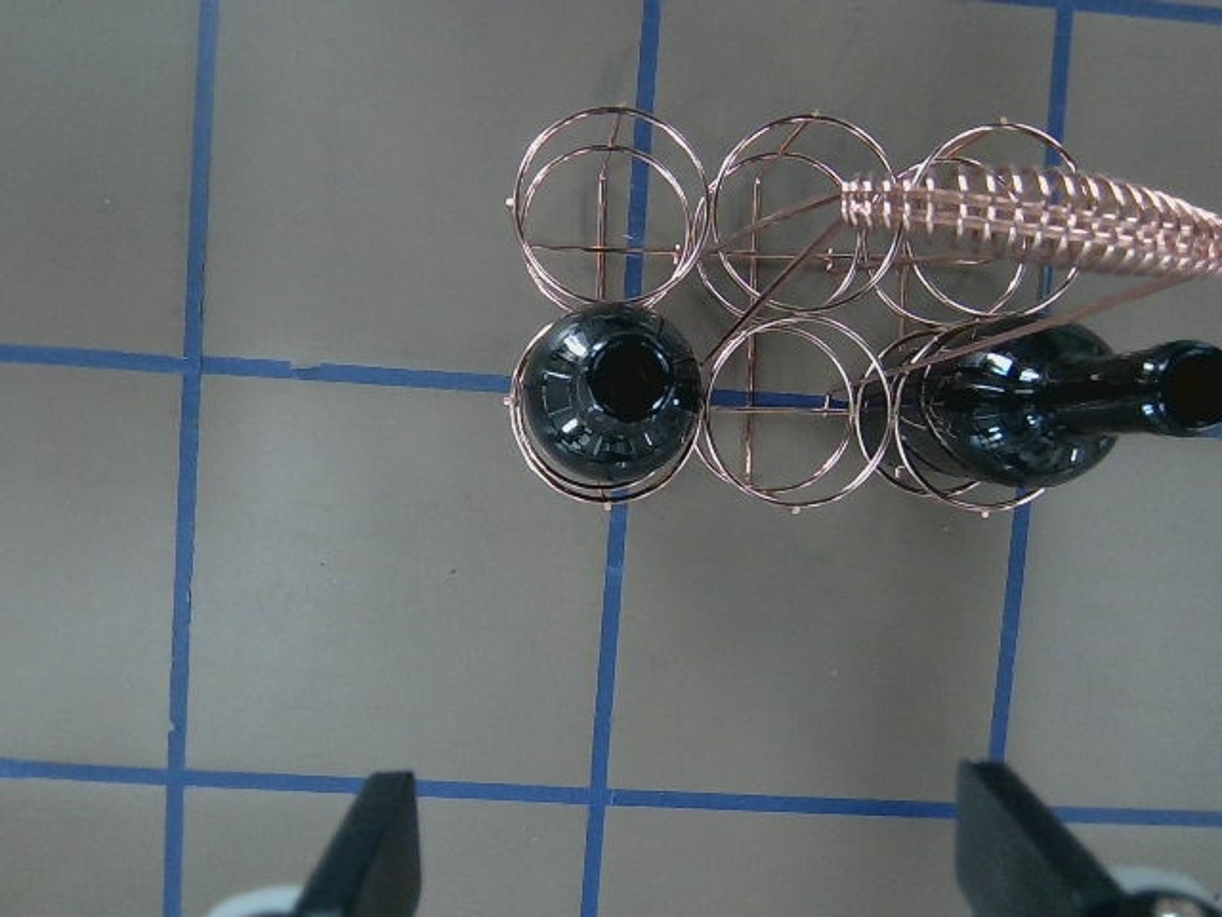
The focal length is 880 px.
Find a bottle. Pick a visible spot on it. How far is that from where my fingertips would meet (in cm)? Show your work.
Where the fingertips would meet: at (681, 784), depth ~ 16.0 cm
Bottle: at (613, 392), depth ~ 25.1 cm
Forward = object depth - fingertip depth = 25.1 - 16.0 = 9.1 cm
Right of the fingertips ~ -1.3 cm
Down from the fingertips ~ -7.7 cm
Straight-line distance = sqrt(forward**2 + right**2 + down**2) = sqrt(9.1**2 + (-1.3)**2 + (-7.7)**2) = 12.0 cm
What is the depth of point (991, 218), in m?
0.185
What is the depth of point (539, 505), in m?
0.509
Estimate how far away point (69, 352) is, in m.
0.491
